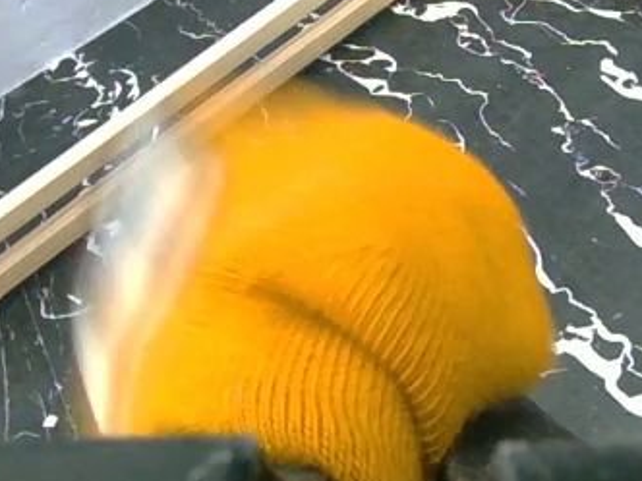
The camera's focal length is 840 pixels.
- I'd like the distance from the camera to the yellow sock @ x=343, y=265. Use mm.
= 103
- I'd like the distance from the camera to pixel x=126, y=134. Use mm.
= 434
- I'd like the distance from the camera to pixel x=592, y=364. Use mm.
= 316
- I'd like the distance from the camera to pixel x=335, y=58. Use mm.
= 472
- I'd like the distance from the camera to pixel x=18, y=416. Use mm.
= 404
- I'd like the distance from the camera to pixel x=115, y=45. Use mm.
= 558
